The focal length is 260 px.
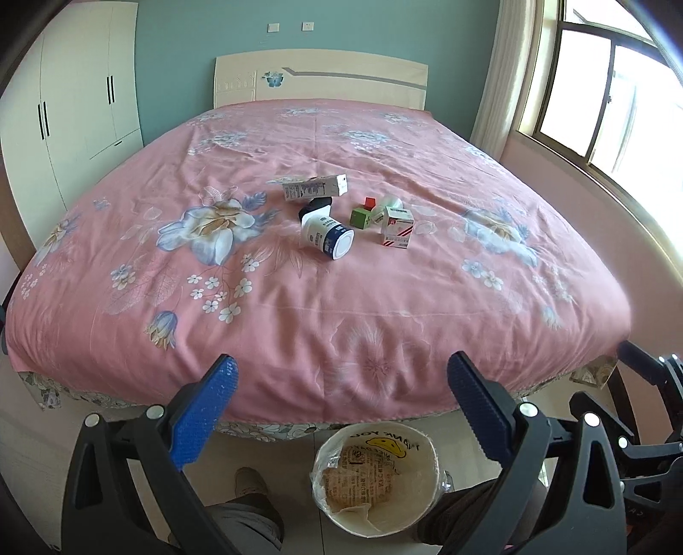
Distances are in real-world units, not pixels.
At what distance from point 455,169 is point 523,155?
131.3cm

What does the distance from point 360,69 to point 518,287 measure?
211.7 cm

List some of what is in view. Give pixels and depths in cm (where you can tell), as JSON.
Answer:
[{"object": "bed", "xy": [342, 299], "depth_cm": 33.8}, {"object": "white wardrobe", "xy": [73, 111]}, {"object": "window", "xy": [611, 98]}, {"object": "long carton", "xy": [315, 187], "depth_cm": 47.3}, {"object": "green box", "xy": [360, 218], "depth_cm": 46.5}, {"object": "lined bin", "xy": [376, 476], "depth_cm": 59.0}]

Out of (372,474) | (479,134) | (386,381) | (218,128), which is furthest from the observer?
(479,134)

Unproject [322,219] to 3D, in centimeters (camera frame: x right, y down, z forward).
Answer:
(-3.2, -9.4, 37.7)

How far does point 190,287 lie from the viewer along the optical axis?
330 mm

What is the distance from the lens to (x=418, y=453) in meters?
0.46

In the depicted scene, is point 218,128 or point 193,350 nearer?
point 193,350

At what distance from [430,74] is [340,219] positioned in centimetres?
215.8

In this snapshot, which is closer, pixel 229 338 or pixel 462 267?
pixel 229 338

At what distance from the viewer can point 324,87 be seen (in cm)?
167.9

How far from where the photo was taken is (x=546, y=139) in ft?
4.42

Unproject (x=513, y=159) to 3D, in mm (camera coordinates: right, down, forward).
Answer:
(1344, -984, 1585)

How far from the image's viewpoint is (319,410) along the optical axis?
0.33 metres

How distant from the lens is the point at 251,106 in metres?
1.52

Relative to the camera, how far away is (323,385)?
0.31 m

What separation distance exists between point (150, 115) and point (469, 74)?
118.29 inches

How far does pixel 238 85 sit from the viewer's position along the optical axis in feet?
5.08
